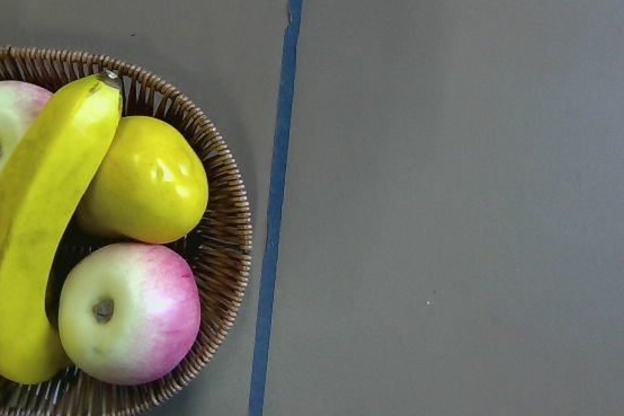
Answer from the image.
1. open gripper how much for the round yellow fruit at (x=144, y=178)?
6.5 cm
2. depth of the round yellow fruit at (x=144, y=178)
28.2 cm
